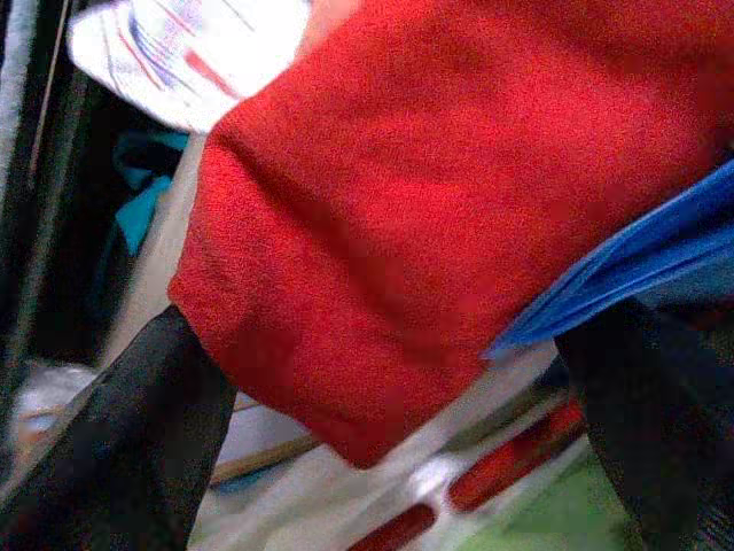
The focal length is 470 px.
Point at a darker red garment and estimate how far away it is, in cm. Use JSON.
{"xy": [398, 194], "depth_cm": 7.0}
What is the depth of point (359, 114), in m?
0.068
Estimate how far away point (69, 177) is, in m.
0.386
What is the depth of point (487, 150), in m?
0.068
